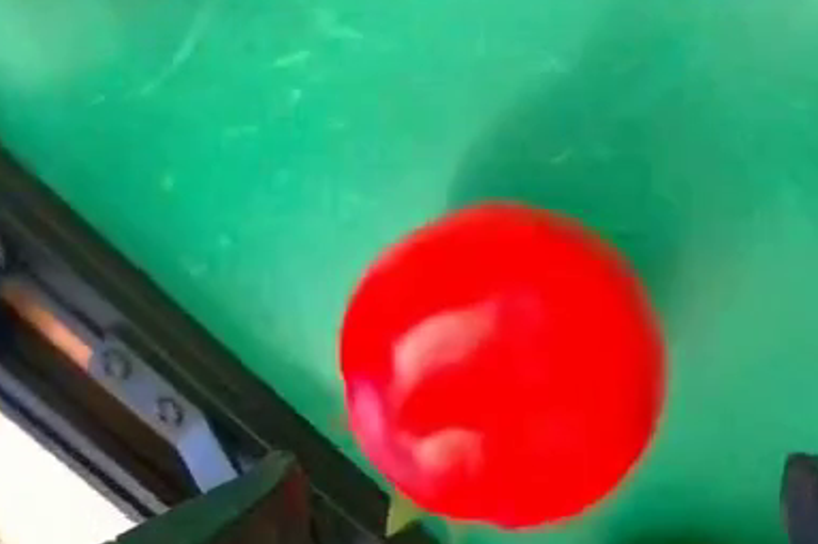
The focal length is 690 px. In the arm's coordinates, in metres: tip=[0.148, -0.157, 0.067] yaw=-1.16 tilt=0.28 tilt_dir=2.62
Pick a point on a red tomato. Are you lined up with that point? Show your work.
Red tomato: at (502, 365)
Going straight down, the gripper lands at: (564, 423)
Error right in the picture ≈ -0.012 m
Error up in the picture ≈ 0.010 m
Picture right, in the arm's axes = (cos(yaw), sin(yaw)) = (cos(-1.16), sin(-1.16)) = (0.399, -0.917)
Picture up, in the arm's axes = (-sin(yaw), cos(yaw)) = (0.917, 0.399)
Move = error right × picture right + error up × picture up = -0.012 × (0.399, -0.917) + 0.010 × (0.917, 0.399) = (0.004, 0.015) m
New position = tip + move = (0.148, -0.157) + (0.004, 0.015) = (0.152, -0.142) m
Distance to move = √(0.004² + 0.015²) = 0.016 m
Lined up (within 0.02 m)? 0.016 < 0.02, so yes
